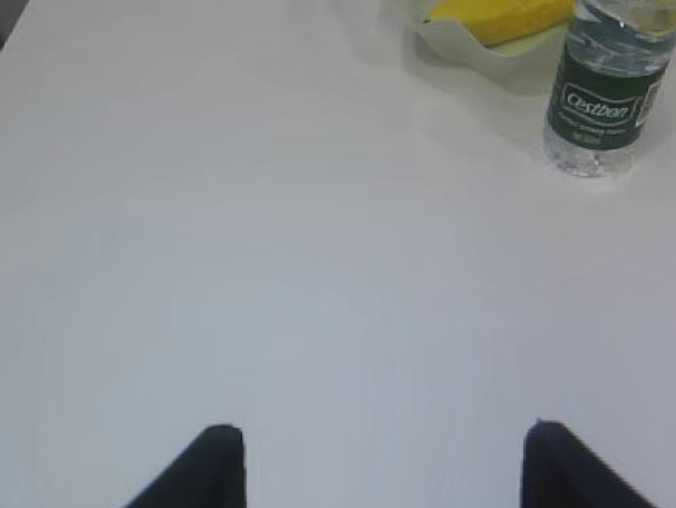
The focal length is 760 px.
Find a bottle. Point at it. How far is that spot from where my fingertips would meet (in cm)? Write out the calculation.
Where the fingertips would meet: pixel (384, 480), depth ≈ 12.0 cm
Bottle: pixel (627, 22), depth ≈ 39.8 cm
Forward = object depth - fingertip depth = 39.8 - 12.0 = 27.8 cm
Right of the fingertips ≈ 13.2 cm
Down from the fingertips ≈ -16.5 cm
Distance = √(forward² + right² + down²) = √(27.8² + 13.2² + (-16.5)²) = 34.9 cm
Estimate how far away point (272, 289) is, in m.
0.421
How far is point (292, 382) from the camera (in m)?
0.384
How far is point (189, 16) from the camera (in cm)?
58.5
